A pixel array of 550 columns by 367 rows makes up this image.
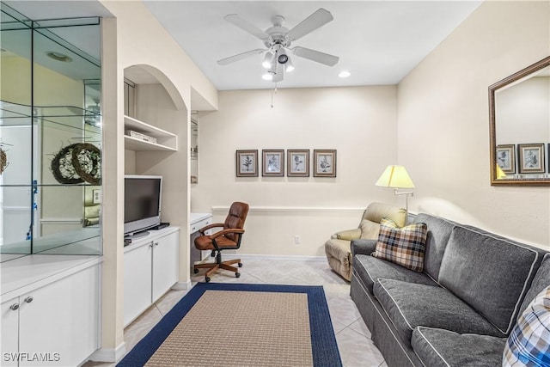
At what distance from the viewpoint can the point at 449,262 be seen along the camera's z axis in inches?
76.7

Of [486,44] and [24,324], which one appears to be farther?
[486,44]

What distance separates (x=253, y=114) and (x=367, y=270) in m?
2.99

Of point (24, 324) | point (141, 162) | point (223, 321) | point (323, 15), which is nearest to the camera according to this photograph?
point (24, 324)

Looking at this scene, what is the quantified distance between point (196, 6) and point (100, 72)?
0.98 metres

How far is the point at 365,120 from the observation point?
410cm

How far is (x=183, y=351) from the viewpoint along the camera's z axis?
1946 millimetres

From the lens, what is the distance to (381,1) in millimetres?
2123

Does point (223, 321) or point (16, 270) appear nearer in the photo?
point (16, 270)

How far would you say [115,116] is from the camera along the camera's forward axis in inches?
74.9

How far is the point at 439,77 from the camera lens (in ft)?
9.35

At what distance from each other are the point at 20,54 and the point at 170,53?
1.18 m

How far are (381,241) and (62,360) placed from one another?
2.65 metres

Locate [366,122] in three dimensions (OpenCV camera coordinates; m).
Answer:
(1.48, -0.98, 4.10)

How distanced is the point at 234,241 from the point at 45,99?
248 centimetres

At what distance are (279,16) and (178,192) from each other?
2.17 meters

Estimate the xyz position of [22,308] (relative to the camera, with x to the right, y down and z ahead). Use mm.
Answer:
(-1345, 669, 1354)

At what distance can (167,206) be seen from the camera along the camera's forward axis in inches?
122

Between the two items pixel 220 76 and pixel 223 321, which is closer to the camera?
pixel 223 321

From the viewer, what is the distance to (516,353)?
1001mm

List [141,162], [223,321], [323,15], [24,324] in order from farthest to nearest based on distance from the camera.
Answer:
[141,162]
[223,321]
[323,15]
[24,324]

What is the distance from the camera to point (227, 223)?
386 cm

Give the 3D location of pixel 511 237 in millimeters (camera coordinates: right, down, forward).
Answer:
(1766, 404, 1894)
